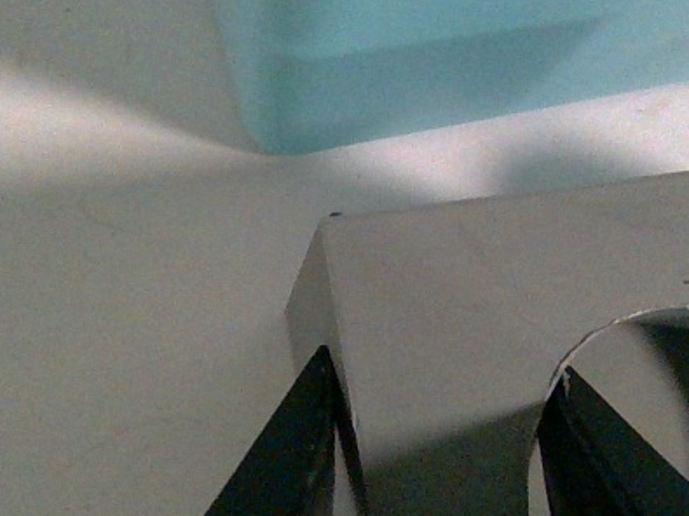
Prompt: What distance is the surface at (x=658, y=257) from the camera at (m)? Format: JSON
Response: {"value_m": 0.097}

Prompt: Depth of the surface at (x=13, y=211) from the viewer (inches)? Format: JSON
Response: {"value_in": 6.3}

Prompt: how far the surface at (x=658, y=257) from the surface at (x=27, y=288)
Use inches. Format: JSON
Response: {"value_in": 5.1}

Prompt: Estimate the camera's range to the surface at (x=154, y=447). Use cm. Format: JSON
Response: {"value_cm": 15.4}

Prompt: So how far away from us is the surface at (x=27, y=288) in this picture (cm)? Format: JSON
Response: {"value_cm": 15.7}

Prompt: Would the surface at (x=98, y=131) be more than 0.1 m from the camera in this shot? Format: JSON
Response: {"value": true}

